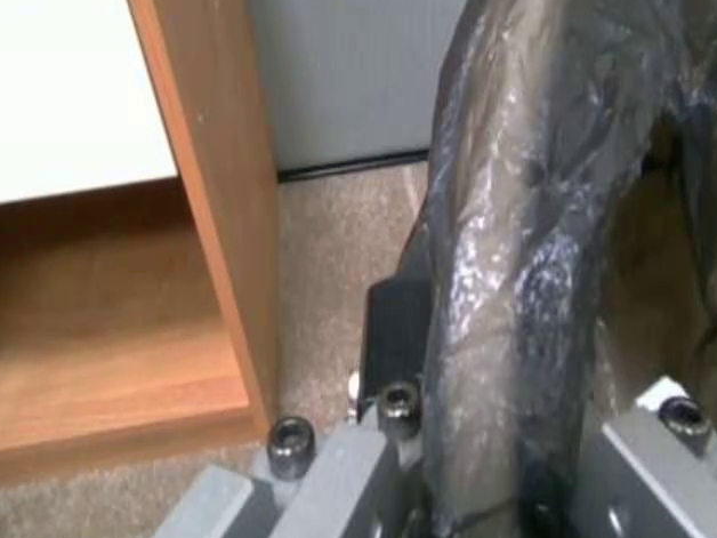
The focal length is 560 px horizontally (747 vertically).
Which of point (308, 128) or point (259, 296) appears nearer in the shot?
point (259, 296)

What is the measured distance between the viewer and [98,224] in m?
0.671

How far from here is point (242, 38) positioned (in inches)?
22.01

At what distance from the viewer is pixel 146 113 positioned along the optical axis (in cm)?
31.1

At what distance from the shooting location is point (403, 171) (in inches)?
30.24

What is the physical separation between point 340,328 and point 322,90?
0.734 feet

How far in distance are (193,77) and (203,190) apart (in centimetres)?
5.5

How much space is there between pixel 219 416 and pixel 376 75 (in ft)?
1.165

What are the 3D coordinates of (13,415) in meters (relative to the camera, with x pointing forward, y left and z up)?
(0.541, 0.317, -0.101)

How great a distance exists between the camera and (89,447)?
21.46 inches

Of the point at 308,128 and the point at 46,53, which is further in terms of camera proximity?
the point at 308,128

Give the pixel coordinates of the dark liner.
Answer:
(539, 209)

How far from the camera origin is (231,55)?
1.612 ft

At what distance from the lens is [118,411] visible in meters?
0.536

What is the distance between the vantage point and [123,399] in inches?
21.42

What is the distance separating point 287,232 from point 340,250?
72mm

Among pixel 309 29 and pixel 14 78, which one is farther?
pixel 309 29

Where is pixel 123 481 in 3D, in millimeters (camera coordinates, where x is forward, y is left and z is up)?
(567, 228, -155)
